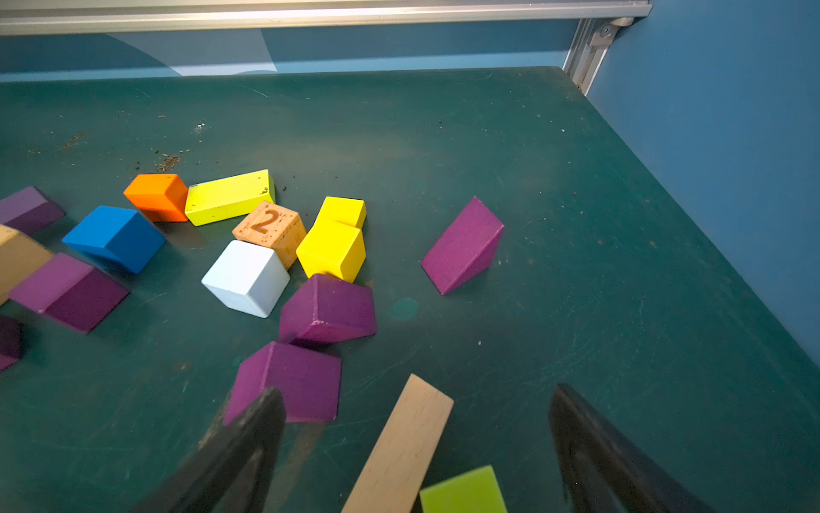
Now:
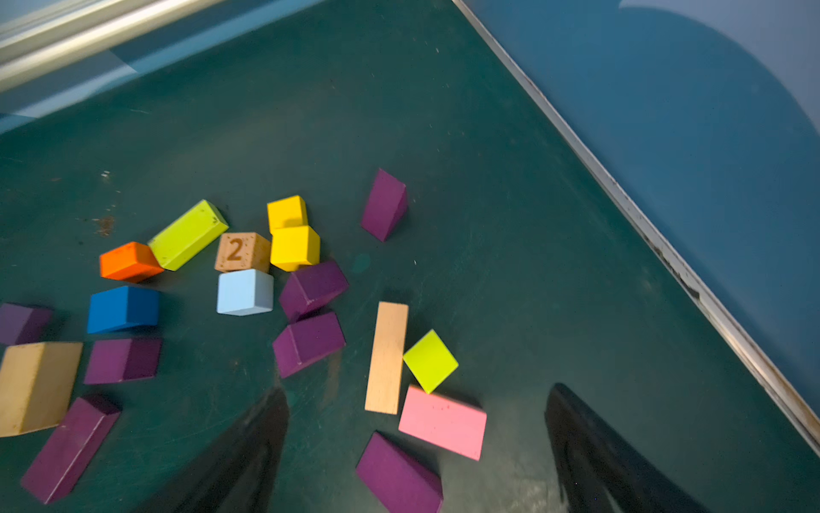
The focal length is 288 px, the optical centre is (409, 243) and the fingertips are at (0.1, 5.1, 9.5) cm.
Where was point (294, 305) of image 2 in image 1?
[295, 319]
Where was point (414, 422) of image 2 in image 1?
out of view
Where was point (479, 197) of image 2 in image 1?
[593, 295]
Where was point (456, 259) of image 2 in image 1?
[543, 367]
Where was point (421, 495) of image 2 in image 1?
out of view
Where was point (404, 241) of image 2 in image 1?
[471, 306]
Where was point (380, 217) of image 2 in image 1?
[451, 259]
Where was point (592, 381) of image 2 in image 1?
out of view
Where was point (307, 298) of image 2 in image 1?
[316, 316]
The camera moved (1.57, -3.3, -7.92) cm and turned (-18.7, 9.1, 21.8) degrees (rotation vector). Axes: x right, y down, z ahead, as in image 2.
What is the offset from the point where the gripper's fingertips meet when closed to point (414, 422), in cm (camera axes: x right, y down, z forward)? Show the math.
Match in image 1: out of view, so can't triangulate
Depth ≈ 21.2 cm
Right of the camera ≈ 0.3 cm
Down from the camera ≈ 12.2 cm
From the fingertips = (right, down, depth) - fingertips = (0.3, 12.2, 21.2) - (0.1, 5.1, 9.5) = (0.2, 7.1, 11.7) cm
Between the fingers? no
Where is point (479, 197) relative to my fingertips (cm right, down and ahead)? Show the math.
Match in image 1: (593, 295)
Lens distortion: small, but non-square pixels can throw off triangulation
Depth ≈ 28.2 cm
Right of the camera ≈ 6.9 cm
Down from the camera ≈ -4.2 cm
From the fingertips = (right, down, depth) - fingertips = (6.9, -4.2, 28.2) - (0.1, 5.1, 9.5) = (6.8, -9.3, 18.7) cm
Between the fingers? no
